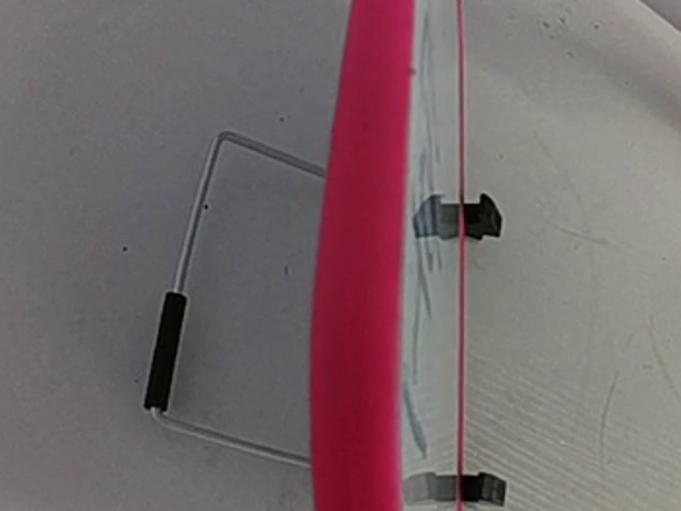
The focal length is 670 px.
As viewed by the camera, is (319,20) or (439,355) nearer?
(439,355)

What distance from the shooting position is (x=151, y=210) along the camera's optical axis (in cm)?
33.1

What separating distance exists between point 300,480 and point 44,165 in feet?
0.661

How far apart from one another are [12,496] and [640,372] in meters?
0.362

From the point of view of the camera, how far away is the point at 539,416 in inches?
13.95

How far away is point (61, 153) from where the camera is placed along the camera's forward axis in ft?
1.074

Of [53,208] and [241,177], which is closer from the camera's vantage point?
[53,208]

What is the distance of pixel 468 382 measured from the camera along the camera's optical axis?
0.351 metres

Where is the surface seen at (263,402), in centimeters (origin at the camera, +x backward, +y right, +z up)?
(-30.8, -3.7, -6.9)

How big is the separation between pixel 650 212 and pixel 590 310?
0.391ft

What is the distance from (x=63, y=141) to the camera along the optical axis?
0.330 metres

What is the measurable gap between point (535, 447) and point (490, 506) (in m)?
0.045

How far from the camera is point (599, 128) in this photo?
485 mm

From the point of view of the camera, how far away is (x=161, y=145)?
349 mm

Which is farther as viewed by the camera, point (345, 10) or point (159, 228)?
point (345, 10)

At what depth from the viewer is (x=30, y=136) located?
32.5cm

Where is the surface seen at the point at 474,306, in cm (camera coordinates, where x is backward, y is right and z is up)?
(-37.3, 7.6, -2.9)

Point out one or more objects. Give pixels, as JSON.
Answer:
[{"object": "wire stand", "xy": [167, 353]}]
